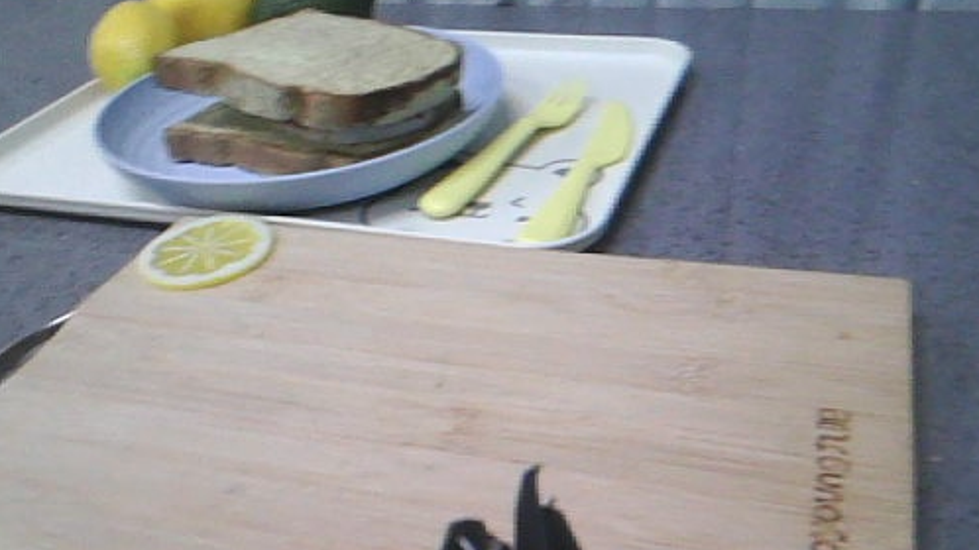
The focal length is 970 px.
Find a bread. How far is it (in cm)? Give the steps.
Location: (307, 67)
Endpoints: (182, 47), (456, 92)
Span in the image = √((456 - 182)² + (92 - 47)²) = 278 px
True span ≈ 14.9 cm
Distance = focal length × true span / span in the image = 970 × 14.9 / 278 = 52.0 cm
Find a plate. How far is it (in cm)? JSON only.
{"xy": [132, 122], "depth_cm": 55.0}
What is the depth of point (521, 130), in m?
0.534
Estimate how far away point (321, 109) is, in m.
0.464
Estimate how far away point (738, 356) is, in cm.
34.6
